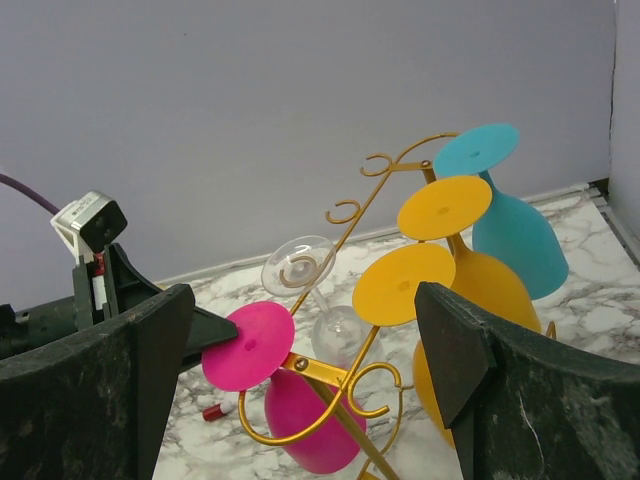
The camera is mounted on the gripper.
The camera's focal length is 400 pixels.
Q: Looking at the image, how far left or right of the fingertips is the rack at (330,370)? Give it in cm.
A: 1.3 cm right
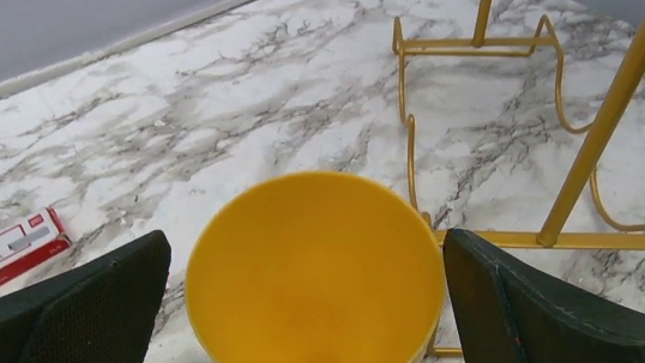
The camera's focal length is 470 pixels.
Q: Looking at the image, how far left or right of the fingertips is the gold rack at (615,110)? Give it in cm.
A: 13.8 cm right
